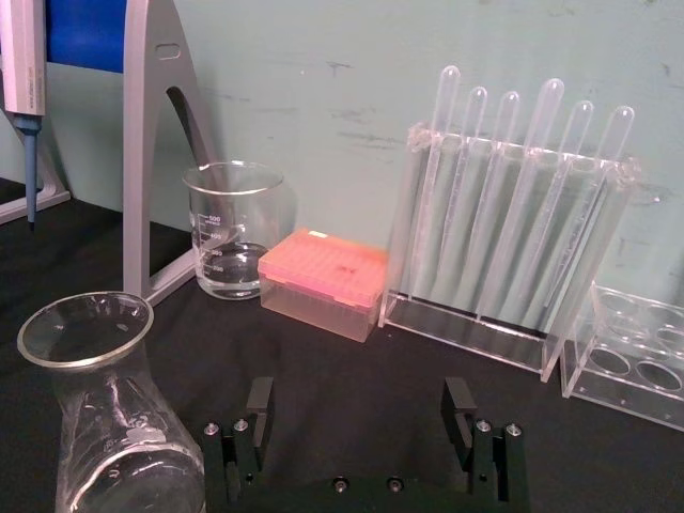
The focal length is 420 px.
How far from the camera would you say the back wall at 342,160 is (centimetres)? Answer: 41.7
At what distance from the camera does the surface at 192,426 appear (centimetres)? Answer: 29.4
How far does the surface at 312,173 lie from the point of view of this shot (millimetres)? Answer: 437
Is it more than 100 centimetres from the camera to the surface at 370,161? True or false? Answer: False.
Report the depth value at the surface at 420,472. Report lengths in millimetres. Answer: 276
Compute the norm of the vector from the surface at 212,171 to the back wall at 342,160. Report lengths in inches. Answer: 5.2
